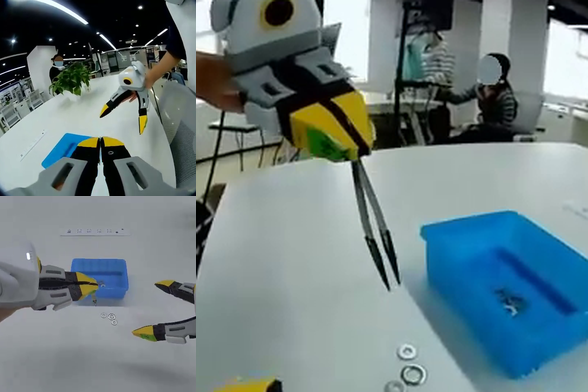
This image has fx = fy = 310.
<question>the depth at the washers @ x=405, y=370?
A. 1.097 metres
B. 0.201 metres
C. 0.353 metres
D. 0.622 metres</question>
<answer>B. 0.201 metres</answer>
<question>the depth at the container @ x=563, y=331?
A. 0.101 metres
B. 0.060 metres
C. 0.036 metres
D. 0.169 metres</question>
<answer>D. 0.169 metres</answer>
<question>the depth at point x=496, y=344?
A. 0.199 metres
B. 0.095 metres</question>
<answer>A. 0.199 metres</answer>
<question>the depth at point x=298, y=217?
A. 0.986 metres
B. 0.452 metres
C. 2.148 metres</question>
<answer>B. 0.452 metres</answer>
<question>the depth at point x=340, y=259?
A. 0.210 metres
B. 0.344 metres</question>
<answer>B. 0.344 metres</answer>
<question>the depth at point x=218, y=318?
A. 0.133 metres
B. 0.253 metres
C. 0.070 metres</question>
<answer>B. 0.253 metres</answer>
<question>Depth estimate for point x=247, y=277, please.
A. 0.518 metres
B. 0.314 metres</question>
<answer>B. 0.314 metres</answer>
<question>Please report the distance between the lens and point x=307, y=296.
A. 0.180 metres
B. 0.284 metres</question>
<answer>B. 0.284 metres</answer>
